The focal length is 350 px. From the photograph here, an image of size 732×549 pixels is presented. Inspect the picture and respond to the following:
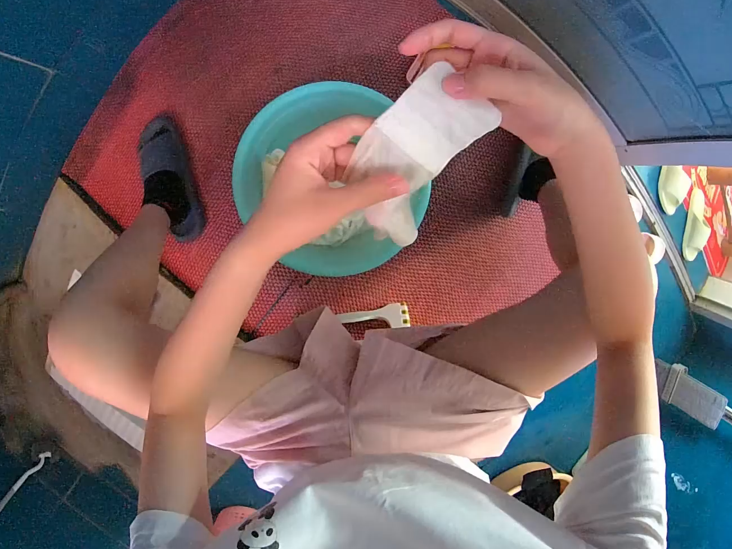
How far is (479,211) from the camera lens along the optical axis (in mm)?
689

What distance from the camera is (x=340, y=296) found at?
73.3 cm

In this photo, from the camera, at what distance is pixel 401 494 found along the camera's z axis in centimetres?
20.1

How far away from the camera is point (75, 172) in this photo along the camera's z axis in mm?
570

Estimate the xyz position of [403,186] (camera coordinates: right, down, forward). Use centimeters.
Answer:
(2.4, -5.6, 21.6)

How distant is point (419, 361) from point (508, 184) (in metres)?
0.450

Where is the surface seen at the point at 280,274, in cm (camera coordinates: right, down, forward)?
(-17.9, -0.1, 71.2)

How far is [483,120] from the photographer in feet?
0.614

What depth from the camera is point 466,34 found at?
0.559 feet

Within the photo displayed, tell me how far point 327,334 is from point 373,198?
30.9 centimetres

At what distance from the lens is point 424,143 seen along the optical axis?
0.688 feet

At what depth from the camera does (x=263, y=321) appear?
72.2 cm

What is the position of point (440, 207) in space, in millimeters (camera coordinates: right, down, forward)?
(152, -135, 686)

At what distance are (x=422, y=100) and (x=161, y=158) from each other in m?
0.645

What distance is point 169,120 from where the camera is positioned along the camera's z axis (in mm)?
599

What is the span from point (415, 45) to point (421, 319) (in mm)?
660
